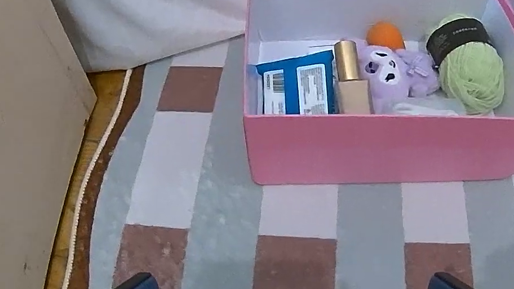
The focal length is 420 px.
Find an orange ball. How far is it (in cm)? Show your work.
Pixel: (384, 35)
Edges: (366, 30), (403, 38)
Apparent span = sqrt((403 - 366)^2 + (38 - 30)^2) = 38 px
True span: about 4.3 cm
Depth = focal length * true span / apparent span = 420 * 4.3 / 38 = 47.5 cm
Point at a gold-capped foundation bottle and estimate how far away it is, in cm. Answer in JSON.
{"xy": [351, 78], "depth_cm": 40.4}
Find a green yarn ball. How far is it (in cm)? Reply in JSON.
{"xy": [473, 78], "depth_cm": 39.5}
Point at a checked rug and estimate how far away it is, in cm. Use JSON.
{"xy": [194, 225], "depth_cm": 37.8}
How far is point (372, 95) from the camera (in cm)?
41.9
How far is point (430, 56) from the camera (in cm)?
44.8
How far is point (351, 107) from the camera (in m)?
0.394
